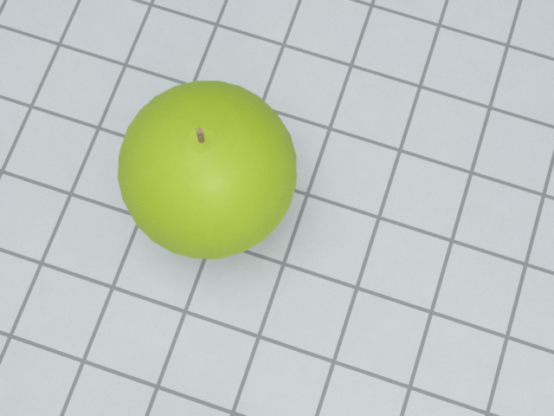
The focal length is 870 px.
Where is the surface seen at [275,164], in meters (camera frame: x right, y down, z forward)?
(-0.001, -0.018, 0.350)

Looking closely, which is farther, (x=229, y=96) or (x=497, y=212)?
(x=497, y=212)

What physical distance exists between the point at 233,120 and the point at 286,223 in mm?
75

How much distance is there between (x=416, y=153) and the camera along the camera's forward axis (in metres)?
0.414

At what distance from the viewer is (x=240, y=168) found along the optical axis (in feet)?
1.117

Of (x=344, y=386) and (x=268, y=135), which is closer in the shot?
(x=268, y=135)

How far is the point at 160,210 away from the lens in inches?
13.56

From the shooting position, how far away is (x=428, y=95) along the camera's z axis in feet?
1.386

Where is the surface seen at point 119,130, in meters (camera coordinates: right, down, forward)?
(-0.075, -0.037, 0.417)

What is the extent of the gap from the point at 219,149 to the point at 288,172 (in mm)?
34

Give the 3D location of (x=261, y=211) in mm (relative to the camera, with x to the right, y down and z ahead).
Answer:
(-6, 1, 350)

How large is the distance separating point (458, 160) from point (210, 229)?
0.135m

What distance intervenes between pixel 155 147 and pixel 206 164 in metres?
0.022

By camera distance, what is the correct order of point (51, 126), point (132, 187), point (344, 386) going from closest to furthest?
point (132, 187)
point (344, 386)
point (51, 126)

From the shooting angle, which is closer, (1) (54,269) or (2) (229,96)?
(2) (229,96)

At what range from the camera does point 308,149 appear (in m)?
0.414

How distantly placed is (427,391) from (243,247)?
4.09 inches

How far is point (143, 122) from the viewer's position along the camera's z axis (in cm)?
35.2

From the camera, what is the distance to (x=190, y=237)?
0.349m

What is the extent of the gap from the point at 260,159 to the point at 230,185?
0.017m

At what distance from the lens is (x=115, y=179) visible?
1.344ft

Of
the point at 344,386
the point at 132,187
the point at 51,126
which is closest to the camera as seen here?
the point at 132,187

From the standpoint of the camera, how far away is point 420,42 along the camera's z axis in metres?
0.431
